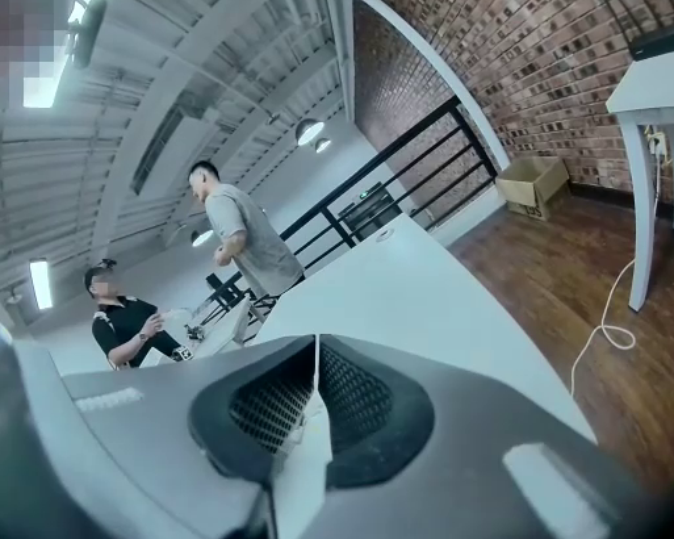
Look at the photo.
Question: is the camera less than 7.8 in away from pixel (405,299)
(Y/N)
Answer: N.

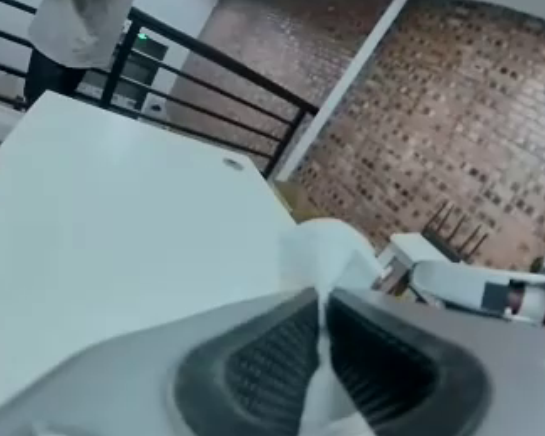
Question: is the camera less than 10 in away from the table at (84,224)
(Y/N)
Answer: N.

